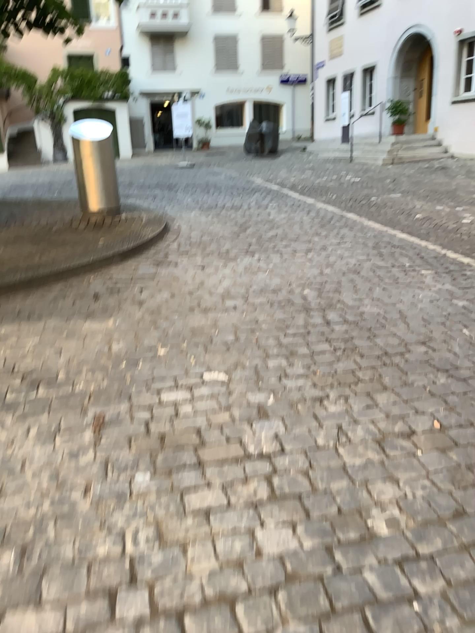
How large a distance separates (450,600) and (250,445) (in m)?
0.96

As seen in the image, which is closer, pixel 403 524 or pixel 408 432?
pixel 403 524

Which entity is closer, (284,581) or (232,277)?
(284,581)

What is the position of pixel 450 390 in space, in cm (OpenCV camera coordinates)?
(113, 43, 278)

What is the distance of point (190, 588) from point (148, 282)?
3.06m

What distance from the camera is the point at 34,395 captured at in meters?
2.62

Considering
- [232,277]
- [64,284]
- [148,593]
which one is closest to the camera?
[148,593]

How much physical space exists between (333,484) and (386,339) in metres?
1.58

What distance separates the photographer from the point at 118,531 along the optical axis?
5.81ft

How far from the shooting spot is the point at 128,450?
221 centimetres

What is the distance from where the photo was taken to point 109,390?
8.82ft

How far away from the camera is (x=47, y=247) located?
482 cm

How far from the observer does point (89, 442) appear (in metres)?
2.25

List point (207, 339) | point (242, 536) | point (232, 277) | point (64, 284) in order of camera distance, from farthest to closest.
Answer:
point (232, 277)
point (64, 284)
point (207, 339)
point (242, 536)

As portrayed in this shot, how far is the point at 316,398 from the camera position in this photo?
105 inches

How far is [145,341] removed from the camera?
329 cm

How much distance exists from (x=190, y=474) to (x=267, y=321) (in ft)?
5.61

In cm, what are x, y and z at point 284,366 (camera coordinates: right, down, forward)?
(28, 32, 300)

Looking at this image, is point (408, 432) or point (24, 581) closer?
point (24, 581)

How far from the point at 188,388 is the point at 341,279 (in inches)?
89.7

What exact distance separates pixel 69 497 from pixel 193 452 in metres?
0.52

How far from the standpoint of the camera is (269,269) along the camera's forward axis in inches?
189

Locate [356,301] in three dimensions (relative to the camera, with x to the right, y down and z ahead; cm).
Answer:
(93, -6, 405)
